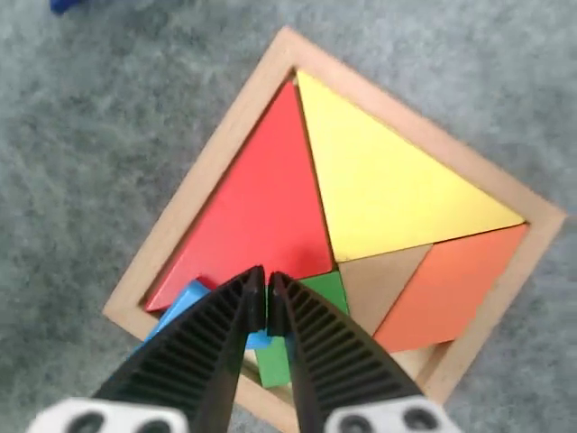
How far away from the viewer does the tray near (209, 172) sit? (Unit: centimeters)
14.5 centimeters
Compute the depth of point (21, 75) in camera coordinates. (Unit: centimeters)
15.2 centimeters
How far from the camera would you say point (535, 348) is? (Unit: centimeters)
15.7 centimeters
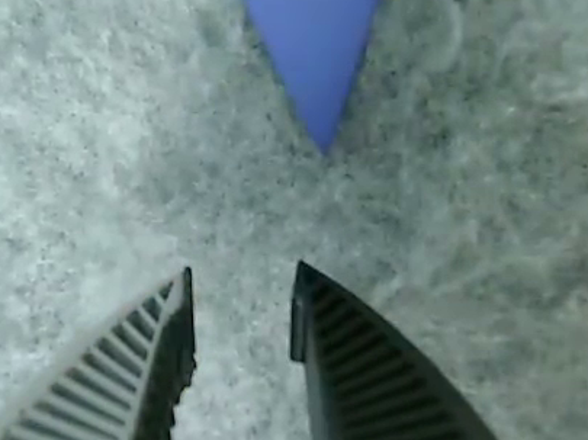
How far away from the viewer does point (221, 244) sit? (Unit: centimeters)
13.8 centimeters
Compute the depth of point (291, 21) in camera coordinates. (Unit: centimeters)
12.3 centimeters
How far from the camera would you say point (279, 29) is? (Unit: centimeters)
12.3 centimeters
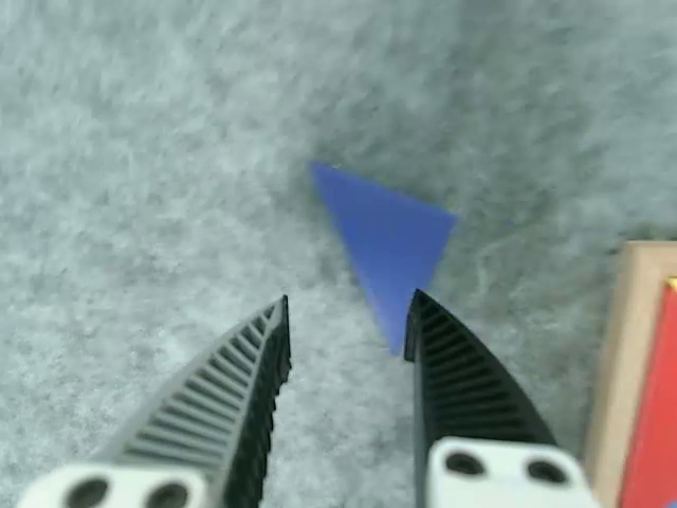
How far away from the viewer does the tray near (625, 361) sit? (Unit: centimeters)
14.8 centimeters
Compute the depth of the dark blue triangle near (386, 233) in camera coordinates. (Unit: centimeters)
13.8 centimeters
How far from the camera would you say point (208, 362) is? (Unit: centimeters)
10.0 centimeters
